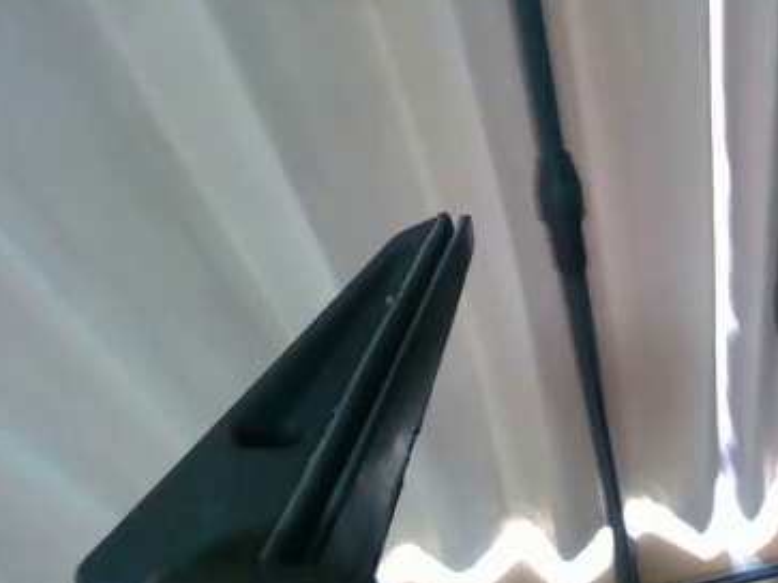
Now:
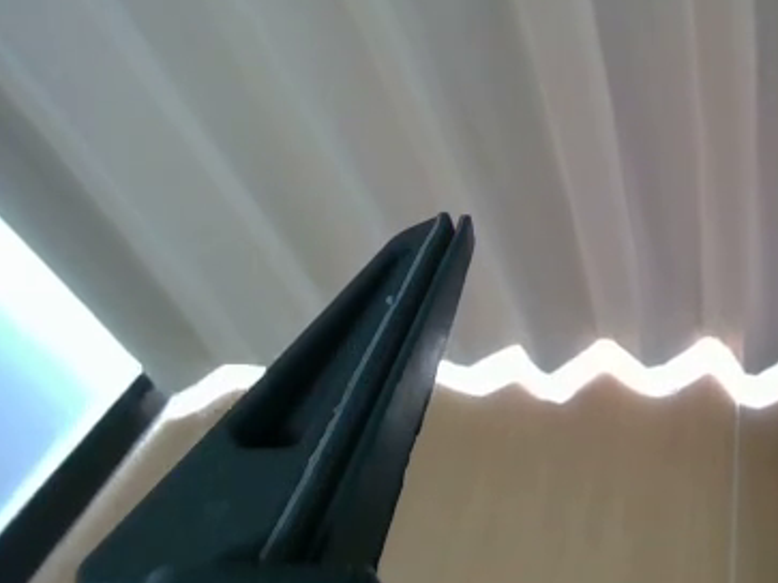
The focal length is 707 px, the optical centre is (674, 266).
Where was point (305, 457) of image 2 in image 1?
on the gripper
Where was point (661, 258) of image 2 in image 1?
[453, 469]
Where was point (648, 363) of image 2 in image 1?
[455, 566]
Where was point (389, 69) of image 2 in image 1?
[78, 351]
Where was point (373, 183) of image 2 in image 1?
[77, 462]
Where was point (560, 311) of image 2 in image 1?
hidden
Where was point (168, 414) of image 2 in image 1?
out of view
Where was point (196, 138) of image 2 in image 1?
out of view
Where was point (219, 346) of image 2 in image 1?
out of view
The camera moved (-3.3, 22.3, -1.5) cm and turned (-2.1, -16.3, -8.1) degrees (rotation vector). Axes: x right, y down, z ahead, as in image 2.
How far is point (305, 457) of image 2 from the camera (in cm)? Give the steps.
Same point in image 1: it moves with the camera, so can't triangulate
Depth by eye ≈ 9.9 cm
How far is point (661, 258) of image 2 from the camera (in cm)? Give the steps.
Same point in image 1: (453, 469)
Lens distortion: small
With the camera's turn undone = (453, 469) rotated by (2.1, 16.3, 8.1) degrees = (639, 414)
Disparity in y = 414 - 258 = 156 px
Pixels from centre = 414 - 266 = 148 px
Depth = (focal length × move down - pixels from centre × move ahead) / disparity = (707 × 22.3 - 148 × (-1.5)) / 156 = (15766.1 - (-222)) / 156 = 15988.1 / 156 = 102.5 cm
